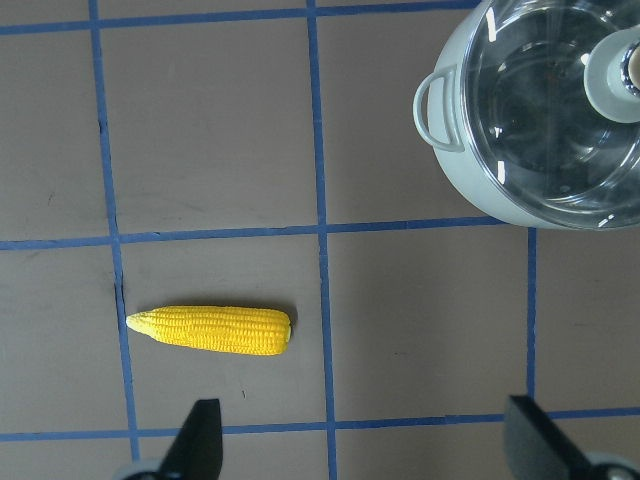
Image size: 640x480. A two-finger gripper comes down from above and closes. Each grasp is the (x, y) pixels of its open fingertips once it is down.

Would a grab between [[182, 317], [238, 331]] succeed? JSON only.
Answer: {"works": false, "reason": "too_narrow"}

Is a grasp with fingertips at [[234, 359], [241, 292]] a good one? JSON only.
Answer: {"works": true}

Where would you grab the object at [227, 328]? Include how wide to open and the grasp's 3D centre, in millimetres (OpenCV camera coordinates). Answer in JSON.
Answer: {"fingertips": [[210, 352], [211, 295]], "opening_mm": 66, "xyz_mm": [-130, 97, 528]}

